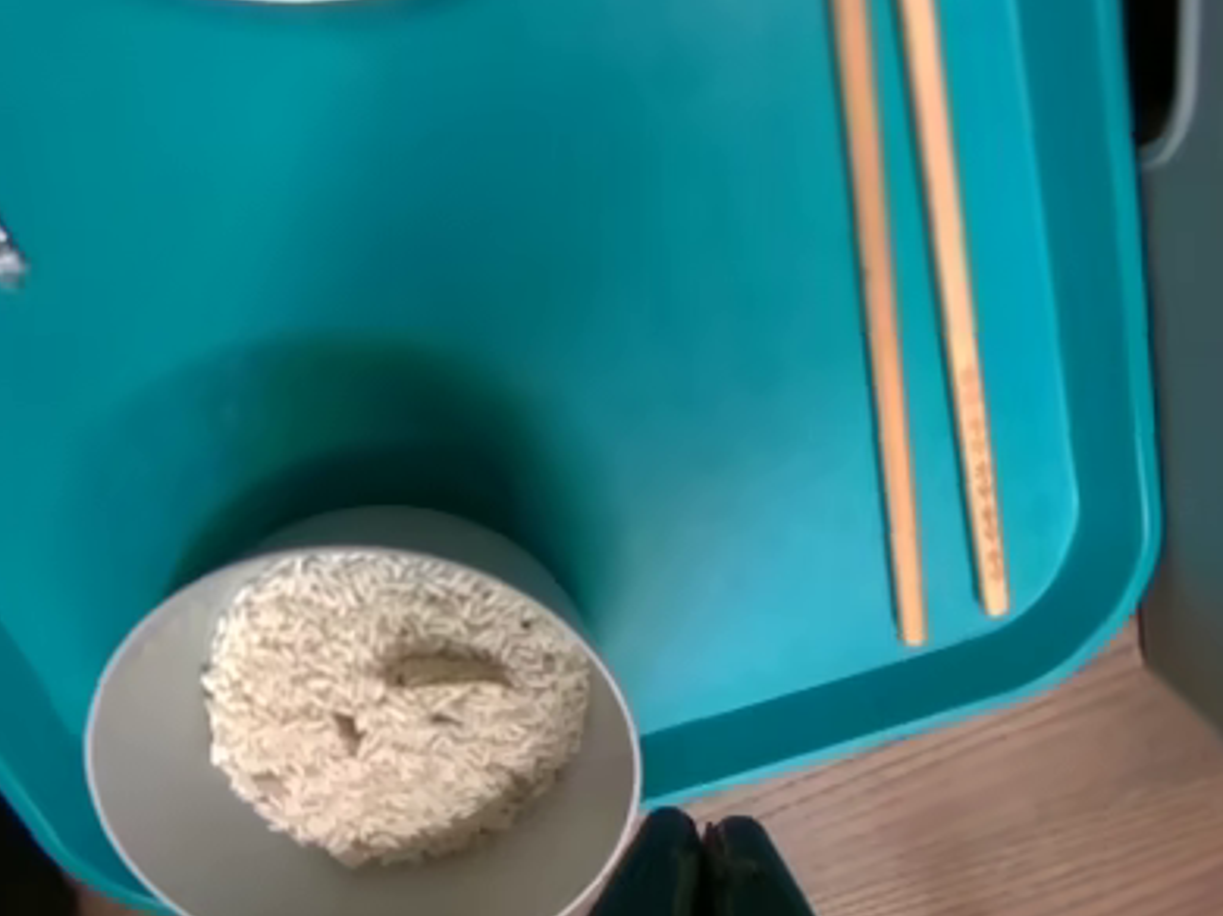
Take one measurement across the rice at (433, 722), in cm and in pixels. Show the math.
True size ≈ 9.2 cm
Edge pixels: (209, 667), (568, 756)
Apparent size = √((568 − 209)² + (756 − 667)²) = 370 px
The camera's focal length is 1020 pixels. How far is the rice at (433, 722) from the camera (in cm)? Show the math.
Distance = focal length × true size ÷ apparent size = 1020 × 9.2 ÷ 370 = 25.4 cm
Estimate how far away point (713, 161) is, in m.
0.225
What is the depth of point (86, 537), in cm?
24.4
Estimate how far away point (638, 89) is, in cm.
21.7
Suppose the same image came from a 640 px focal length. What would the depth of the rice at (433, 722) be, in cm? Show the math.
Distance = focal length × true size ÷ apparent size = 640 × 9.2 ÷ 370 = 15.9 cm
